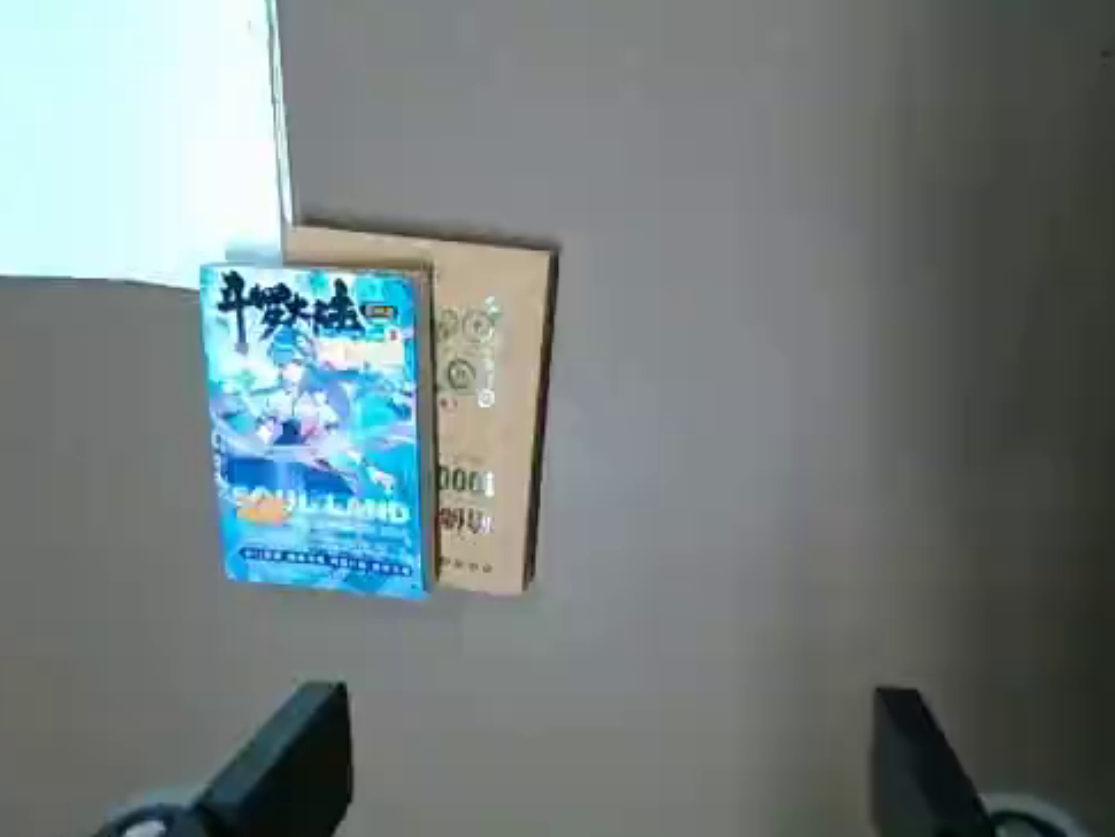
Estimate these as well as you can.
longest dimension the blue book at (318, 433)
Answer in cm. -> Approx. 21.2 cm
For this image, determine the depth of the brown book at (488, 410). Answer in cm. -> Approx. 57.6 cm
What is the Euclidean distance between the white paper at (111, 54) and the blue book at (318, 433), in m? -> Approx. 0.269 m
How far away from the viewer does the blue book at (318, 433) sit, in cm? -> Approx. 56.5 cm
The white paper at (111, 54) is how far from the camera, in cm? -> Approx. 55.2 cm
